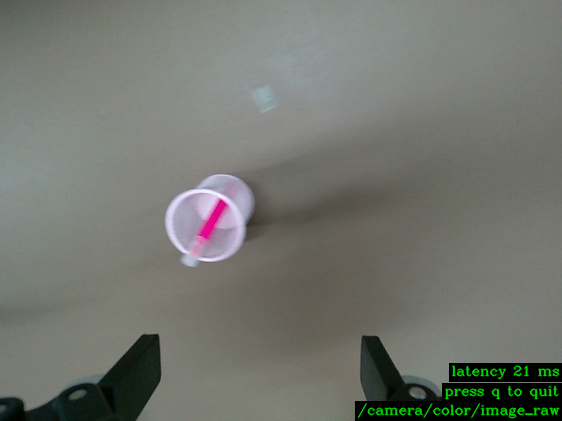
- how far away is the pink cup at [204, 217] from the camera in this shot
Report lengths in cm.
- approximately 48.2 centimetres
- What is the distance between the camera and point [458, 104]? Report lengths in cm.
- approximately 41.4 centimetres
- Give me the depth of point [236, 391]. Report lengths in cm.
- approximately 60.4 centimetres
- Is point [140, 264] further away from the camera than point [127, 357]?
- yep
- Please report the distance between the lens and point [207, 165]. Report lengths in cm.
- approximately 46.0 centimetres
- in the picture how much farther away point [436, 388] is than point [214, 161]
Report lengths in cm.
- approximately 11.0 centimetres
